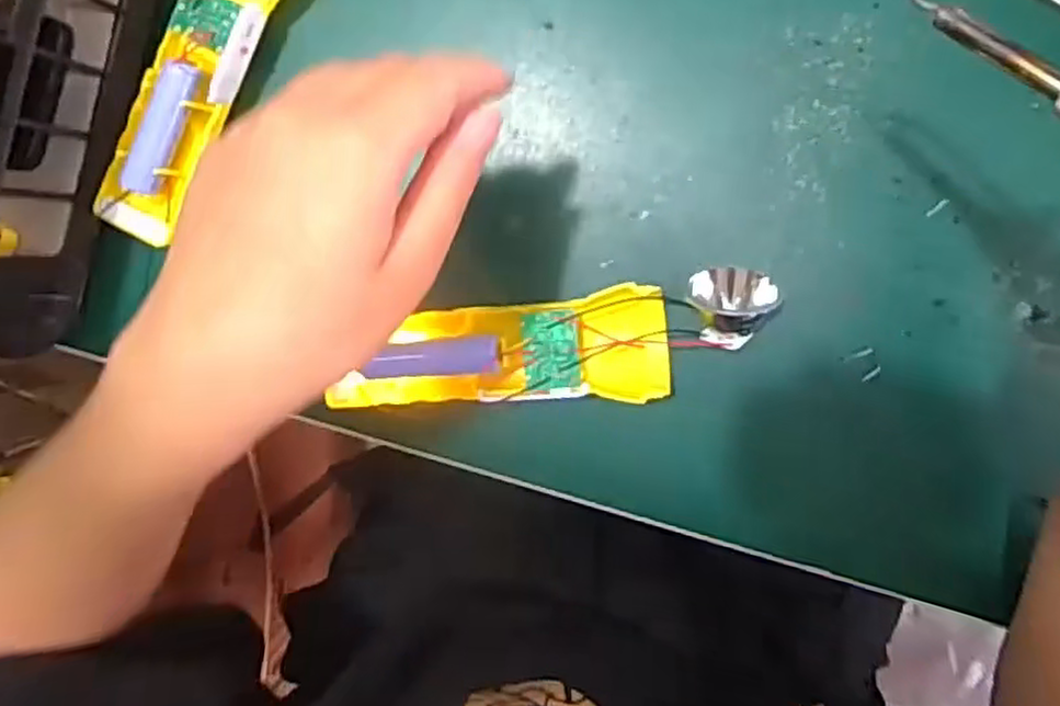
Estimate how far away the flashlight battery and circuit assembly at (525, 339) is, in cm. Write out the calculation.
Opposite edges: (329, 388), (767, 321)
Physical size ≈ 20.7 cm
Size in the image = √((767 − 329)² + (388 − 321)²) = 443 px
Focal length ≈ 770 px
Distance = focal length × physical size / size in the image = 770 × 20.7 / 443 = 36.0 cm
